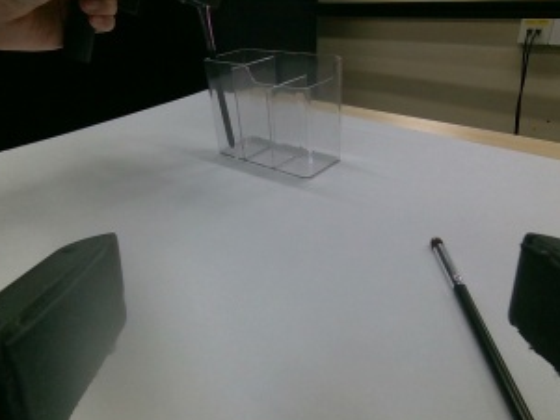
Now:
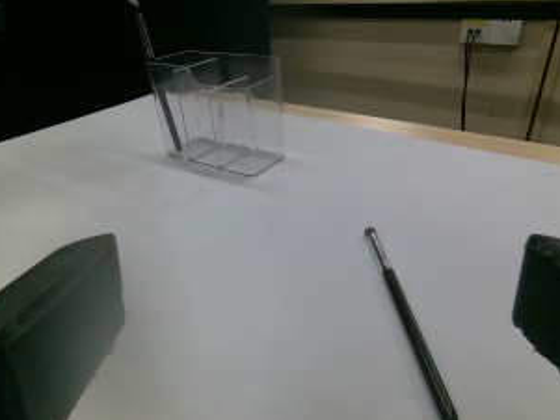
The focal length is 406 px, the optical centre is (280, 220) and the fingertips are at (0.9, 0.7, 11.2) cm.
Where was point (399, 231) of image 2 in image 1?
[464, 241]
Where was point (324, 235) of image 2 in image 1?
[386, 243]
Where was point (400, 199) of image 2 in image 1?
[466, 208]
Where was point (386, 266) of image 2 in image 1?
[457, 281]
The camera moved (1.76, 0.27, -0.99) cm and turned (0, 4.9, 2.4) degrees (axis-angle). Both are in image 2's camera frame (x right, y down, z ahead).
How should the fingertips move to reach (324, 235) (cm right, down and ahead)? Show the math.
Match in image 1: (386, 243)
Lens distortion: small
Corrected for the turn = (386, 243) rotated by (0, -4.9, -2.4) degrees = (350, 239)
Disparity in x = 350 - 324 = 26 px
Pixels from centre = 350 - 280 = 70 px
Depth = (focal length * move right - pixels from centre * move ahead) / disparity = (406 * 1.76 - 70 * (-0.99)) / 26 = (714.56 - (-69.3)) / 26 = 783.86 / 26 = 30.1 cm
Right of the camera = (x - centre x) * depth / focal length = (324 - 280) * 30.1 / 406 = 3.3 cm
Down from the camera = (y - centre y) * depth / focal length = (235 - 220) * 30.1 / 406 = 1.1 cm
Offset = (right, down, depth) - fingertips = (3.3, 1.1, 30.1) - (0.9, 0.7, 11.2) = (2.4, 0.4, 18.9) cm
Would the fingertips close on that exact spot? no
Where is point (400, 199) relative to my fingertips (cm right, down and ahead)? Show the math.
Match in image 1: (466, 208)
Lens distortion: small
Corrected for the turn = (466, 208) rotated by (0, -4.9, -2.4) degrees = (425, 202)
Disparity in x = 425 - 400 = 25 px
Pixels from centre = 425 - 280 = 145 px
Depth = (focal length * move right - pixels from centre * move ahead) / disparity = (406 * 1.76 - 145 * (-0.99)) / 25 = (714.56 - (-143.55)) / 25 = 858.11 / 25 = 34.3 cm
Right of the camera = (x - centre x) * depth / focal length = (400 - 280) * 34.3 / 406 = 10.1 cm
Down from the camera = (y - centre y) * depth / focal length = (199 - 220) * 34.3 / 406 = -1.8 cm
Offset = (right, down, depth) - fingertips = (10.1, -1.8, 34.3) - (0.9, 0.7, 11.2) = (9.2, -2.5, 23.1) cm
Would the fingertips close on that exact spot? no
